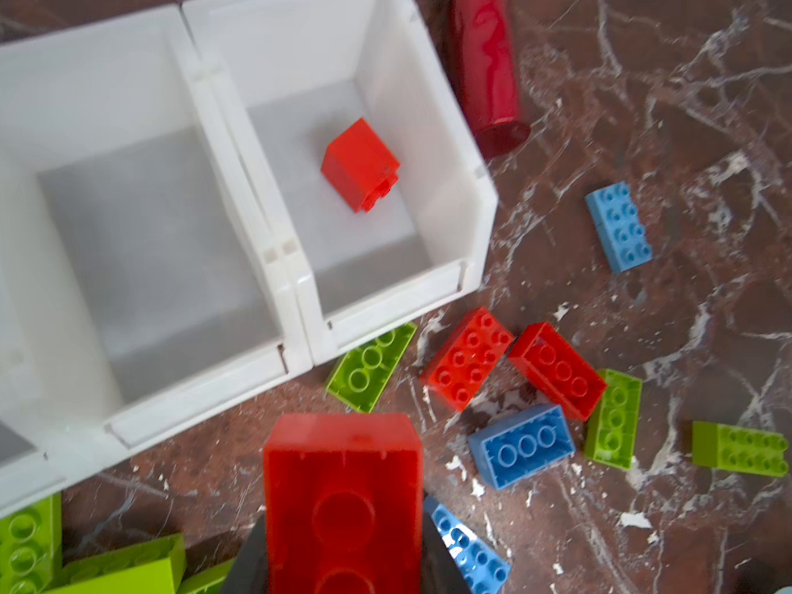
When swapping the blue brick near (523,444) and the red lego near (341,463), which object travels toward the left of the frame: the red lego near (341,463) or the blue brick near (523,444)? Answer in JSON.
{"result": "the blue brick"}
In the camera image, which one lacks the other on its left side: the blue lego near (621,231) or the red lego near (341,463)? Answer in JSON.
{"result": "the red lego"}
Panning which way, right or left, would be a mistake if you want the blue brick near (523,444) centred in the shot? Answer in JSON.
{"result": "left"}
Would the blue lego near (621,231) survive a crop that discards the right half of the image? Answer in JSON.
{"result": "no"}
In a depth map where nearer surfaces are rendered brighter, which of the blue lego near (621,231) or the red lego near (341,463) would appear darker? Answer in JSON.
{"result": "the blue lego"}
